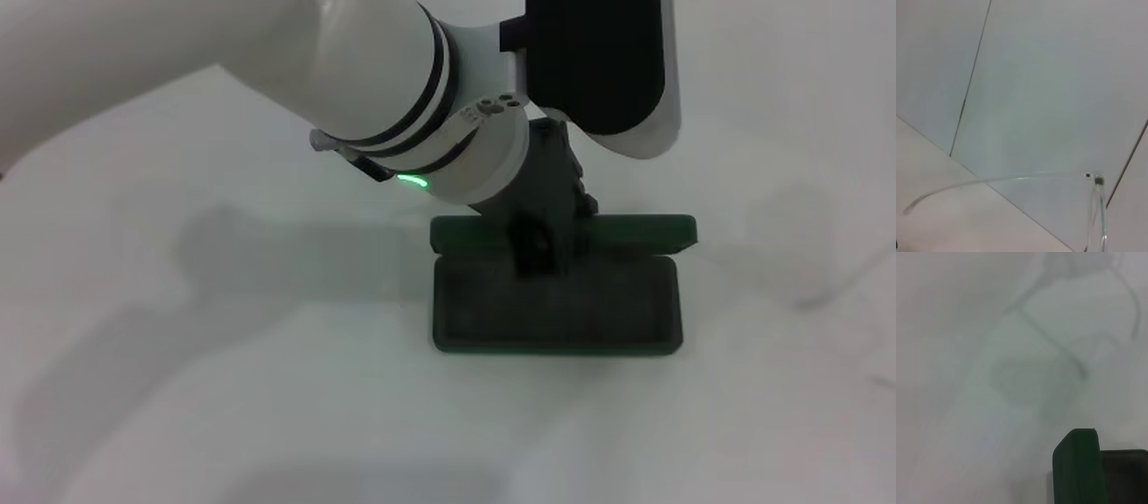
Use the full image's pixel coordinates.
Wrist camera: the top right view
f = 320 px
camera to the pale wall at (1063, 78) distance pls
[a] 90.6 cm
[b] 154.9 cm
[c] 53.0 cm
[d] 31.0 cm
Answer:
[c]
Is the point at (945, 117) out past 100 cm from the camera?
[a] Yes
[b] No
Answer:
[b]
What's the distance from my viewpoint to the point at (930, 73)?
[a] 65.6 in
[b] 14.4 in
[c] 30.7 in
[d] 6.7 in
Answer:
[c]
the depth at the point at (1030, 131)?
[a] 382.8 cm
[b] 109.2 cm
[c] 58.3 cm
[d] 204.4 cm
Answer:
[c]
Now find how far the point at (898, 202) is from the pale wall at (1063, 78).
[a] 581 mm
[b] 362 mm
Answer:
[b]
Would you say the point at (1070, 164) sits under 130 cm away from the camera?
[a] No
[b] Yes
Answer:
[b]
